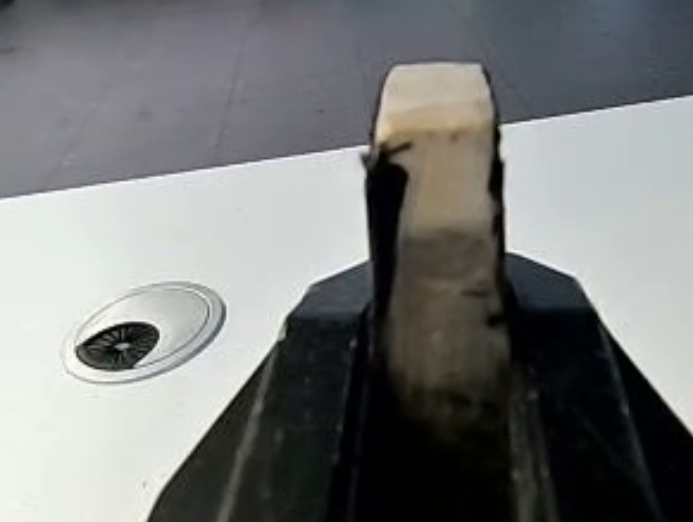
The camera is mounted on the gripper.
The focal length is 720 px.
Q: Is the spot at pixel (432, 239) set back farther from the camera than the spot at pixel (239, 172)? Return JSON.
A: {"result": false}
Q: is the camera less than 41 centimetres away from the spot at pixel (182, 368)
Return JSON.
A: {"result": true}
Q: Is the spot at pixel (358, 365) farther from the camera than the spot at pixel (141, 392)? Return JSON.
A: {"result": false}
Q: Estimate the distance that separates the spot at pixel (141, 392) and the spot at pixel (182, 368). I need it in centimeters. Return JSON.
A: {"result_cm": 1.4}
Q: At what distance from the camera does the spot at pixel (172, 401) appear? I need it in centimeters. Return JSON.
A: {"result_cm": 23.1}
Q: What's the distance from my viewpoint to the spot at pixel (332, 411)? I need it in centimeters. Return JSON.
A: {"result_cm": 6.4}
